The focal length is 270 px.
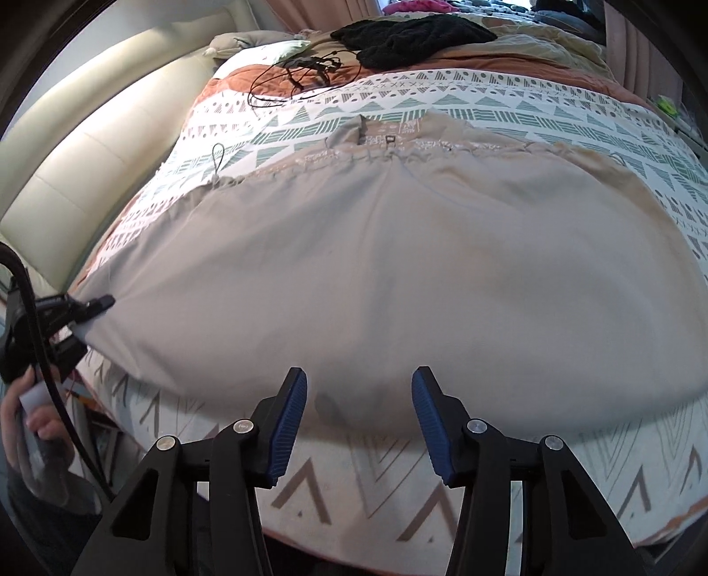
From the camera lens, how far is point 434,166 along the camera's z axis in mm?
271

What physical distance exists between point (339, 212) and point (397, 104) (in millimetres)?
360

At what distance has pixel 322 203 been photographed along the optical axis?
27.5 centimetres

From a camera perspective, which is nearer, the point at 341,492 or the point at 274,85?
the point at 341,492

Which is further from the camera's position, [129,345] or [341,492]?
[129,345]

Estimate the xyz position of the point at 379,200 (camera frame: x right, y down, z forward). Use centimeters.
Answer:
(2.2, -10.3, 25.6)

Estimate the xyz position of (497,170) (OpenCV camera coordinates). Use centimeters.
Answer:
(14.9, -14.4, 23.7)

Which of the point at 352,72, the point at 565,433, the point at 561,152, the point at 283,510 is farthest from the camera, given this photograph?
the point at 352,72

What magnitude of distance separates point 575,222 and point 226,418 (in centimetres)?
34.1

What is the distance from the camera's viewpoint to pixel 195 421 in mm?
171

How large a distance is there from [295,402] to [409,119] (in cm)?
44.9

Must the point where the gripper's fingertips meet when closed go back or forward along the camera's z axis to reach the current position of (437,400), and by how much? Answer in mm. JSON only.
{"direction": "back", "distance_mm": 37}

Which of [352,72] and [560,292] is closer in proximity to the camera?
[560,292]

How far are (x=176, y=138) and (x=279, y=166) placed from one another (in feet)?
2.87

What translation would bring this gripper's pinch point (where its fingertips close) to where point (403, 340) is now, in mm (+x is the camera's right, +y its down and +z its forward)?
(27, -15, 35)

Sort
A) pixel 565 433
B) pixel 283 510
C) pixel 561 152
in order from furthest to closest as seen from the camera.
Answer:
1. pixel 561 152
2. pixel 283 510
3. pixel 565 433

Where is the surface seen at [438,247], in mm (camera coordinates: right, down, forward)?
(63, -45, 203)

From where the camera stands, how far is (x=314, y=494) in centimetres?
13.8

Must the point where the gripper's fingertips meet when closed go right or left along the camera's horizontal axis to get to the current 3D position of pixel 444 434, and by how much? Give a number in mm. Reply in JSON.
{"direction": "right", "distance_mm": 26}

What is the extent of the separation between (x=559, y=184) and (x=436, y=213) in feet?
0.52

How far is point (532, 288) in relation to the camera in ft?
0.54

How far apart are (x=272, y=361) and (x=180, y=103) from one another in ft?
3.94

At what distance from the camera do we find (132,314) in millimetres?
238

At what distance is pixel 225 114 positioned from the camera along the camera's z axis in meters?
0.61

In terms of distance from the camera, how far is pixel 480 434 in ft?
0.23

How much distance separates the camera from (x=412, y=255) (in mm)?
204

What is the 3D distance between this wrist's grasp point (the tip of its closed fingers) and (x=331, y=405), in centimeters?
4.3
